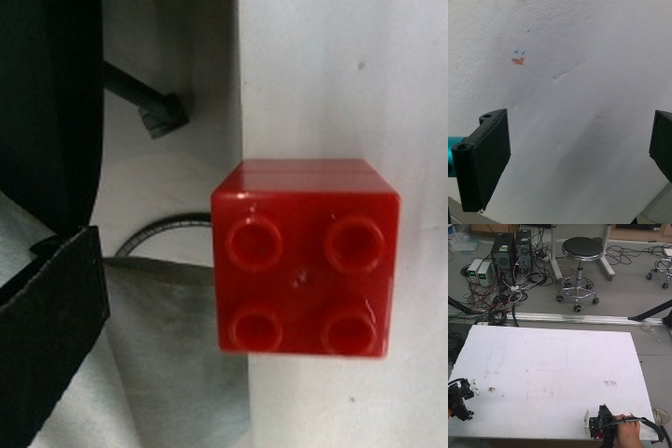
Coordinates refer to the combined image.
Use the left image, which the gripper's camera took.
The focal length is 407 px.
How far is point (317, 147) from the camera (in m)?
0.102
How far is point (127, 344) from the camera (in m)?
0.268
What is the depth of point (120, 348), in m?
0.263
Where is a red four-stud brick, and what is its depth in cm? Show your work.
Location: (305, 257)
Edge pixels: (214, 258), (394, 258)
Span in pixels = 394 - 214 = 180 px
Real span ≈ 3.1 cm
Depth = focal length · real span / span in pixels = 407 · 3.1 / 180 = 7.0 cm
